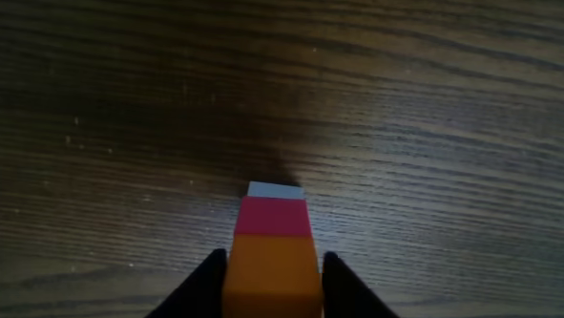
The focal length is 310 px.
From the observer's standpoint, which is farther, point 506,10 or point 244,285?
point 506,10

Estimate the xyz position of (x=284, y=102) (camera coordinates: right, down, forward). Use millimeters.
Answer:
(1, -25, 140)

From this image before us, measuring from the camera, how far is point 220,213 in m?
0.156

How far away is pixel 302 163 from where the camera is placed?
0.489 feet

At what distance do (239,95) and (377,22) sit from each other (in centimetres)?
6.7

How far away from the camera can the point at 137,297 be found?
0.559ft

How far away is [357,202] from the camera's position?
0.156 m

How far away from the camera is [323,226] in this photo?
15.9 cm

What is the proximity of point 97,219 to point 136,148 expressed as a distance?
0.046 metres

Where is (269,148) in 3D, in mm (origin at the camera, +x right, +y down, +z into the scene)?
(-6, -5, 146)

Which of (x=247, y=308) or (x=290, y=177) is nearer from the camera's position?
(x=247, y=308)

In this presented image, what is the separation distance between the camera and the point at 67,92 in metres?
0.137

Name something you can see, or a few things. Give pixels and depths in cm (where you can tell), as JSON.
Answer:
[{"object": "white cube", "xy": [276, 190]}, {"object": "red cube", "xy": [272, 217], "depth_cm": 11.8}, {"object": "orange cube", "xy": [272, 275], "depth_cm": 8.8}]

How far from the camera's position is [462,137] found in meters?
0.147

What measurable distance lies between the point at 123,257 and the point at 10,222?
61 mm

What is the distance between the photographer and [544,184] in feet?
0.508

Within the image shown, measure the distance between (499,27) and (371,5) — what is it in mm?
55

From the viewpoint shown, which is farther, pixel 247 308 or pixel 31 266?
pixel 31 266
